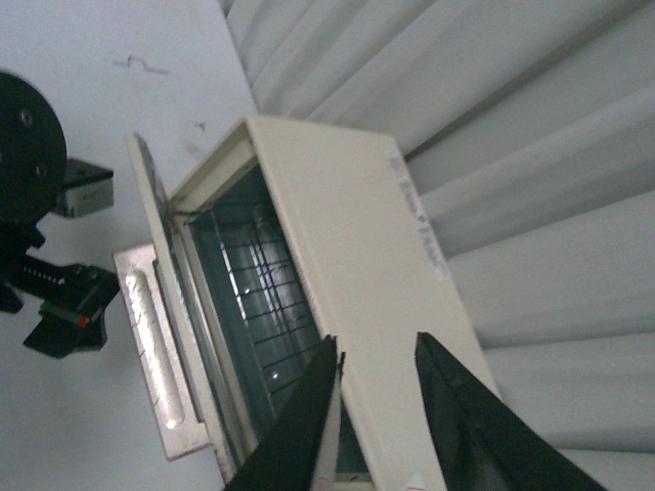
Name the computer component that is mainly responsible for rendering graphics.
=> The GPU (graphics card)
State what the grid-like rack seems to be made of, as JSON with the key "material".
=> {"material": "metal"}
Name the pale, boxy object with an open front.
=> A toaster oven
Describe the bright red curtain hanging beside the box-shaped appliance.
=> The curtain beside the appliance is not bright red; it is a pale grey or white.
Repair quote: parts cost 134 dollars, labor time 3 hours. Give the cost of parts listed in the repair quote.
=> The parts cost 134 dollars.
Is the spot at pixel (238, 159) farther from the camera than the door at (153, 338), or is it the other way around?
=> spot at pixel (238, 159)
